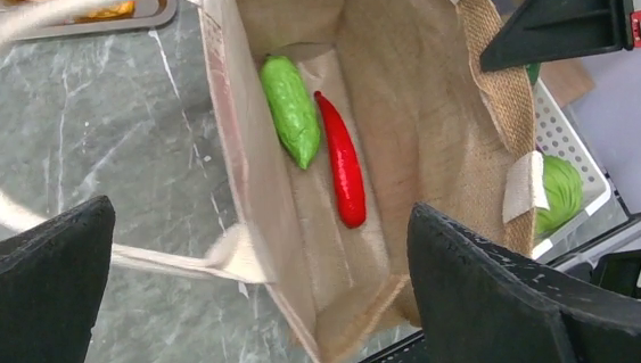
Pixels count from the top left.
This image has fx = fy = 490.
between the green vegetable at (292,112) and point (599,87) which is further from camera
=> Point (599,87)
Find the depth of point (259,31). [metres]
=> 0.454m
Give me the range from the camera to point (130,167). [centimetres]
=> 48.8cm
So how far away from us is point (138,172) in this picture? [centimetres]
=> 49.1cm
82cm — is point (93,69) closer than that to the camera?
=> Yes
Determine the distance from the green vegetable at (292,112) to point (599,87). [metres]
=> 0.611m
